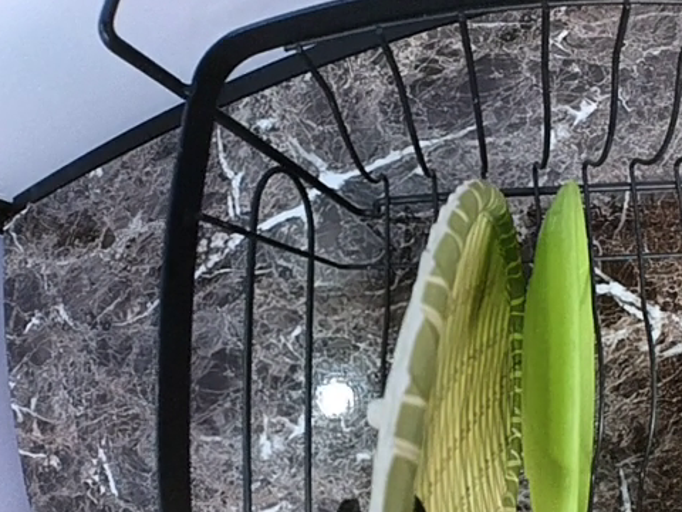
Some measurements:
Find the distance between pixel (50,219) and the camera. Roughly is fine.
The depth is 0.39 m.
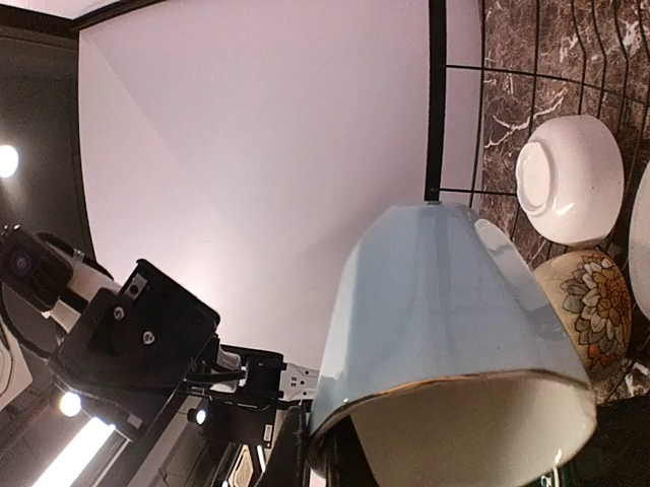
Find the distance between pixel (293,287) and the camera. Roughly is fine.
The depth is 0.76 m.
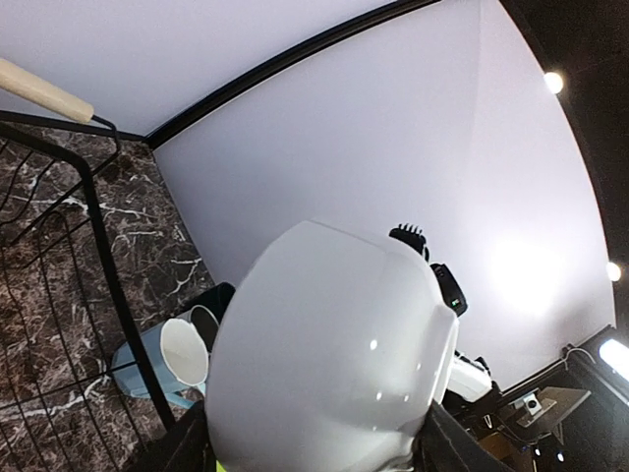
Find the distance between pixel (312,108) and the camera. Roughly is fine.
The depth is 0.72 m.
